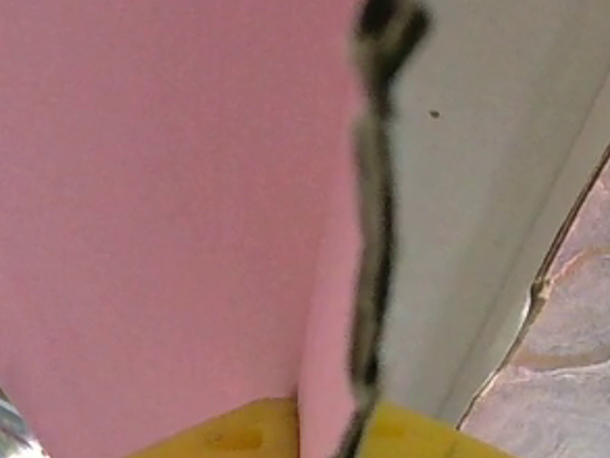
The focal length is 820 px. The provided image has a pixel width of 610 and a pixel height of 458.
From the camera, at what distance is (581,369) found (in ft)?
0.510

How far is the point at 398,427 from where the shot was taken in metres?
0.084

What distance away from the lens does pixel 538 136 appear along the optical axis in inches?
4.52

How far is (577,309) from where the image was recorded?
0.486ft

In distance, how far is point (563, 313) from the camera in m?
0.150

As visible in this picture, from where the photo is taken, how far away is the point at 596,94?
0.372 feet

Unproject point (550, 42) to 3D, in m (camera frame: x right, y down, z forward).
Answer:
(0.032, -0.024, 0.102)

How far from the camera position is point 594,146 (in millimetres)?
123

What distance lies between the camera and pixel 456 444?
0.080m

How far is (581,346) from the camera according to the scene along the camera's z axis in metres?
0.152
